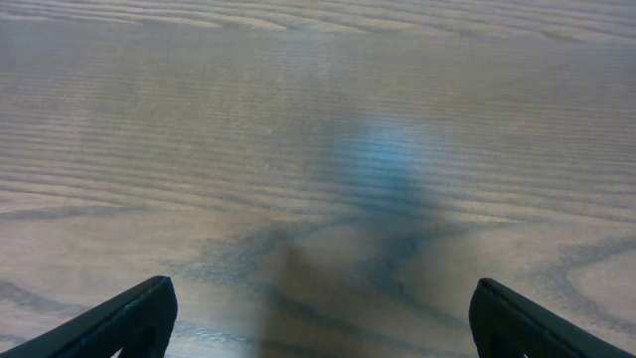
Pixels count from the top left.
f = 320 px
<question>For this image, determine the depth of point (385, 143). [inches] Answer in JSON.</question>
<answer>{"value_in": 9.4}</answer>
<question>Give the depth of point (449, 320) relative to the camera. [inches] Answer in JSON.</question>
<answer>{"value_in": 7.3}</answer>
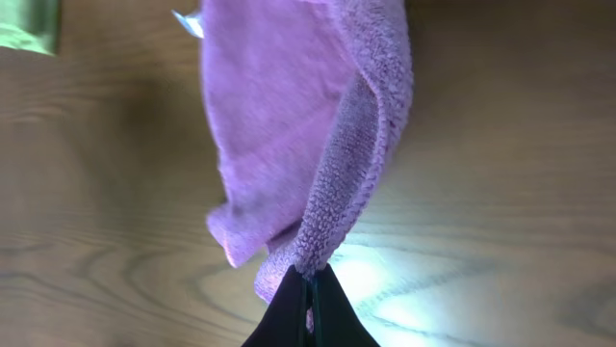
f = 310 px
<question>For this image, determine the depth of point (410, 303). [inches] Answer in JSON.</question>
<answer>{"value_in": 9.5}</answer>
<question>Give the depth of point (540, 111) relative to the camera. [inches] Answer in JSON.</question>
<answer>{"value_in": 7.7}</answer>
